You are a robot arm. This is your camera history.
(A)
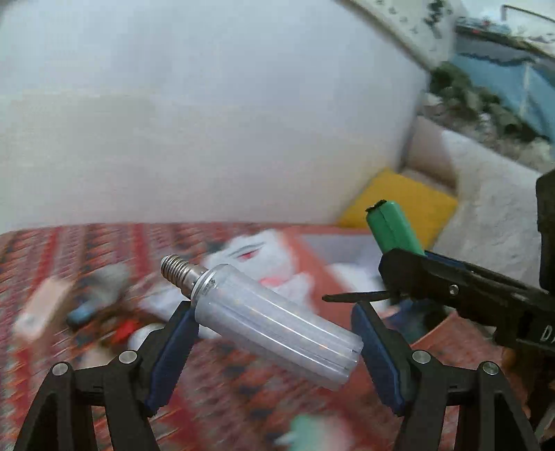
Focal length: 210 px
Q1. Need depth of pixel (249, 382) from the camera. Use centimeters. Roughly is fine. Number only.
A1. 26

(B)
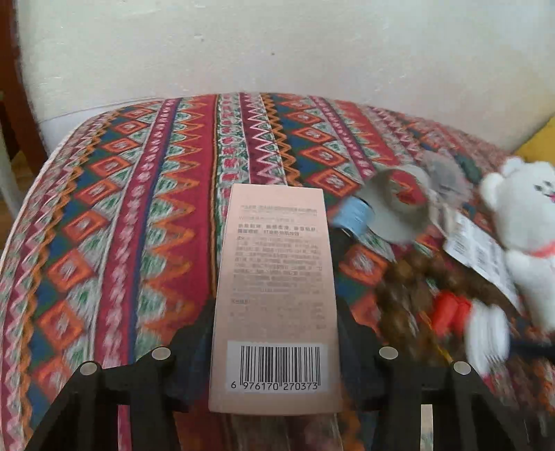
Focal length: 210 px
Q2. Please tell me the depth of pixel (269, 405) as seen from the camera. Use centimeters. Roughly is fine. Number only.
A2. 7

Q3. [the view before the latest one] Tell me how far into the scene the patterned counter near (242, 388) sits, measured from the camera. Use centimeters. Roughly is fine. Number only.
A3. 25

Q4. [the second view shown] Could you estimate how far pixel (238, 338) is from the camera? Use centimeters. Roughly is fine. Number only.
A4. 8

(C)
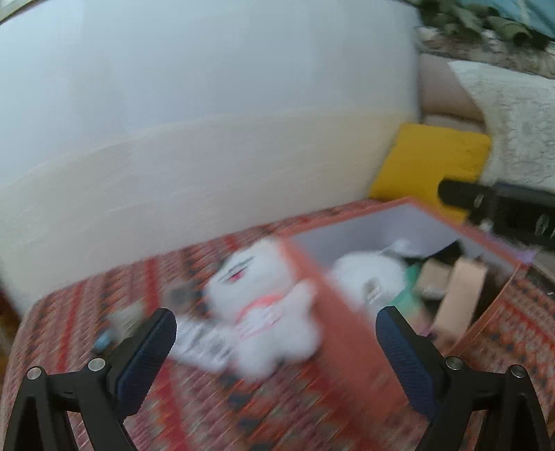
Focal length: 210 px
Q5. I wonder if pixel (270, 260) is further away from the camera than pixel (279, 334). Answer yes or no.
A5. yes

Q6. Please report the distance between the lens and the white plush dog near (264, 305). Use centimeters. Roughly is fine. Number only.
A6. 31

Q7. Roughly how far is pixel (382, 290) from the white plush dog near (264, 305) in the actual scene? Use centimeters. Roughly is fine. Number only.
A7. 18

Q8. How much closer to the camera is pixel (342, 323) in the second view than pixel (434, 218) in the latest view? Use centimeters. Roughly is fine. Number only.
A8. 34

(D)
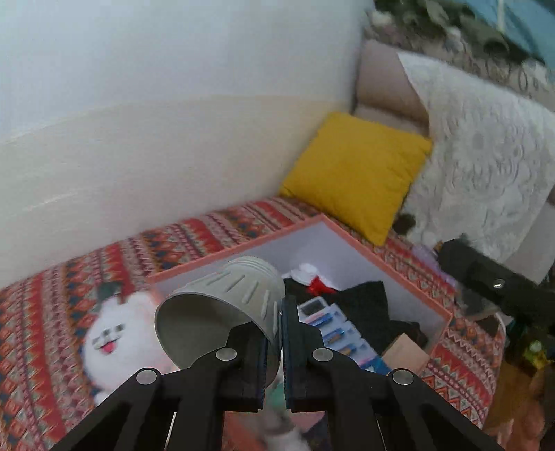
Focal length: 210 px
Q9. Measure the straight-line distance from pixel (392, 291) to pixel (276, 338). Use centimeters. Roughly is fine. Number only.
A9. 36

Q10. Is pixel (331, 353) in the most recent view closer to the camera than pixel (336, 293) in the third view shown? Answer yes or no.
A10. yes

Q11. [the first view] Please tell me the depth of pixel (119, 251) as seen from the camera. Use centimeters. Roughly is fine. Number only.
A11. 41

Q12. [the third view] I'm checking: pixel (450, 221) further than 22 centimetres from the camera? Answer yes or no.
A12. yes

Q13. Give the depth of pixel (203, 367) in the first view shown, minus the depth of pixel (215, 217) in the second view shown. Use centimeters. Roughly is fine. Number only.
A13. 10

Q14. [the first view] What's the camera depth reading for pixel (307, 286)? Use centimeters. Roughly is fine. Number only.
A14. 36

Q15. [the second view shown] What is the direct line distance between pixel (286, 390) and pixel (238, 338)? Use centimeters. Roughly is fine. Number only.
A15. 3

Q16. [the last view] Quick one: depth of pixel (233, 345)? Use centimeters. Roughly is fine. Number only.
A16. 8

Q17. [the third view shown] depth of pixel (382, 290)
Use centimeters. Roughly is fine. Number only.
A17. 30

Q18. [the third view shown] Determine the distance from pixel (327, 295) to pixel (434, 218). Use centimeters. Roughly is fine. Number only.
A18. 35

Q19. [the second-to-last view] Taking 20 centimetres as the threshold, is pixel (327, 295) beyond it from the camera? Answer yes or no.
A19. yes

